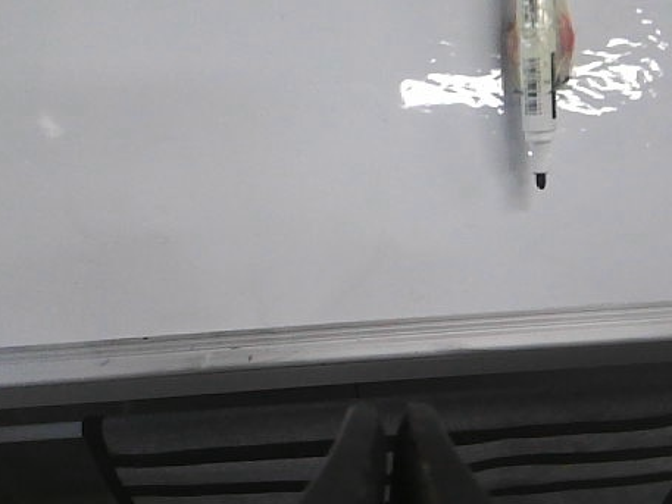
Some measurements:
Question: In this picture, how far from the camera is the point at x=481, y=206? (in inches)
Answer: 13.1 inches

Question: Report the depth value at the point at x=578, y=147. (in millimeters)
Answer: 327 millimeters

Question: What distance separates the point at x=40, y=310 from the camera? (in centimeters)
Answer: 34.5 centimeters

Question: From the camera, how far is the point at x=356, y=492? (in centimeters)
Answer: 8.5 centimeters

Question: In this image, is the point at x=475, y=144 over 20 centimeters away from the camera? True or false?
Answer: true

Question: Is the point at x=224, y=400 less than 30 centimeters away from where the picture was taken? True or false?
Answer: false

